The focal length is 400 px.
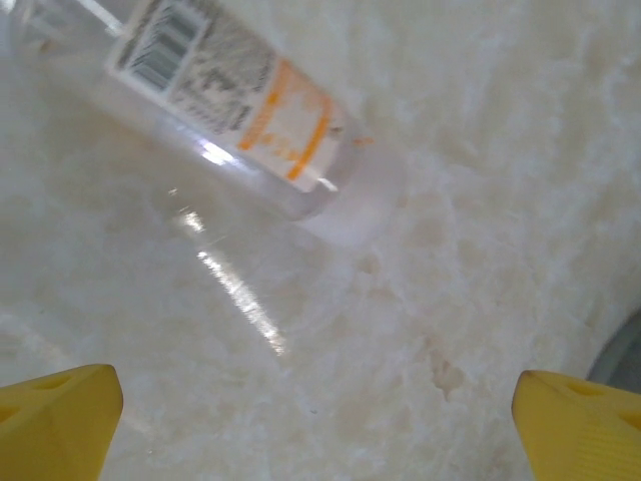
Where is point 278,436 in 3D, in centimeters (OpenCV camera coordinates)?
(-2.4, 13.2, 26.8)

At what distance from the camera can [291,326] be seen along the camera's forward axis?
246mm

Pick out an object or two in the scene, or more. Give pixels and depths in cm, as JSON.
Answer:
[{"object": "orange-labelled bottle", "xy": [235, 115], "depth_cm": 13.8}]

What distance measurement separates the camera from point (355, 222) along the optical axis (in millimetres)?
181

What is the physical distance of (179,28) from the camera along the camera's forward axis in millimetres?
123

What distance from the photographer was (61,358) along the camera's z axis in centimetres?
19.1

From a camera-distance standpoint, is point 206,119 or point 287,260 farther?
point 287,260

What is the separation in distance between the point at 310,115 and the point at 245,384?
0.169m

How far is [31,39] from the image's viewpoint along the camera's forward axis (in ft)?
0.498

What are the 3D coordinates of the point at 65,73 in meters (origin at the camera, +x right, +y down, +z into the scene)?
(-0.102, -0.070, 0.160)

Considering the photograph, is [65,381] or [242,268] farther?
[242,268]

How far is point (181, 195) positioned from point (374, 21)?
0.452 ft

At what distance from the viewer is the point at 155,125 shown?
14.0 centimetres

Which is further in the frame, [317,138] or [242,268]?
[242,268]

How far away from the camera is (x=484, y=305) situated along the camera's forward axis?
1.060 ft

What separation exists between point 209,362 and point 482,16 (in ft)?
0.869

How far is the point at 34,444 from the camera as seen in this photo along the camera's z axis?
0.221 ft

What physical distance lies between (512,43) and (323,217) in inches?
7.54
